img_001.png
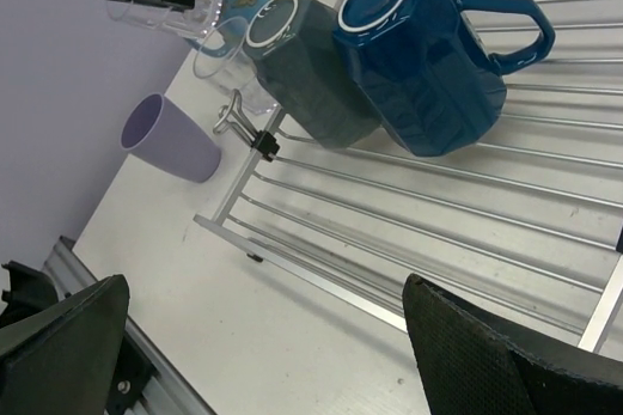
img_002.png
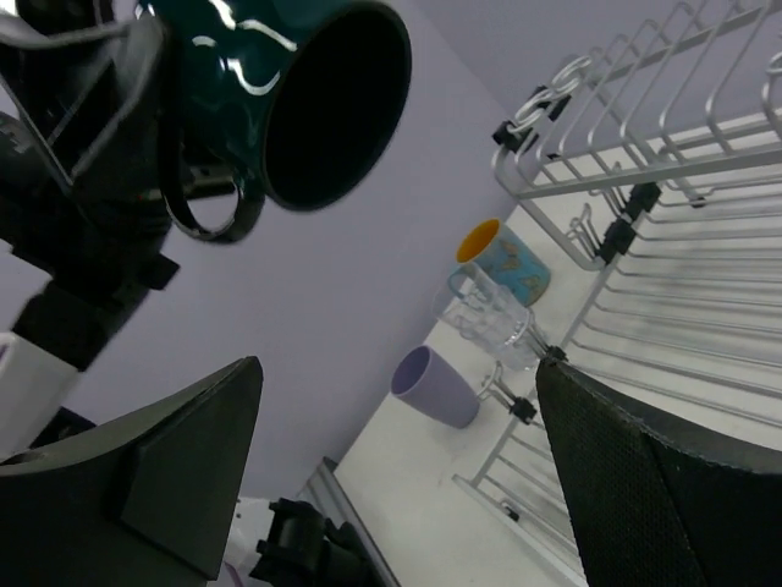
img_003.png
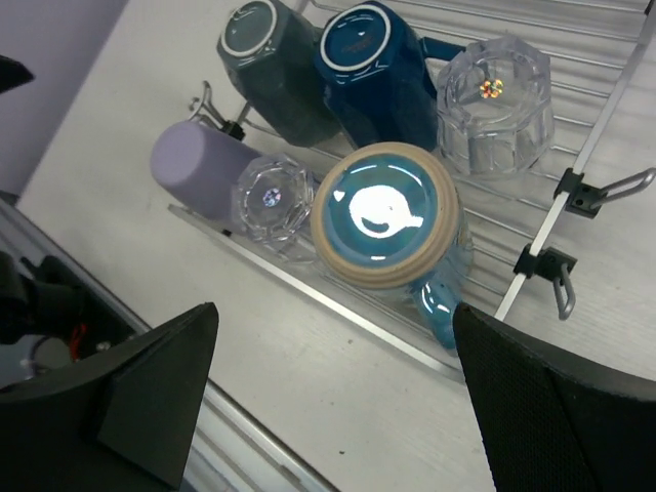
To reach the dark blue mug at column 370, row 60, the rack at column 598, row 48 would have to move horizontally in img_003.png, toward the left.
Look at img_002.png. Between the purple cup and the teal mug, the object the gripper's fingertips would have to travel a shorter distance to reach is the teal mug.
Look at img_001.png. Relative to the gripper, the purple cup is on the left.
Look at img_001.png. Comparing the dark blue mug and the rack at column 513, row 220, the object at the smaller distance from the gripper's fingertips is the dark blue mug.
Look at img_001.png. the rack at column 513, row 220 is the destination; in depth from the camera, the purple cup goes closer
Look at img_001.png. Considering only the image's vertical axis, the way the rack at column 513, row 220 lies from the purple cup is down.
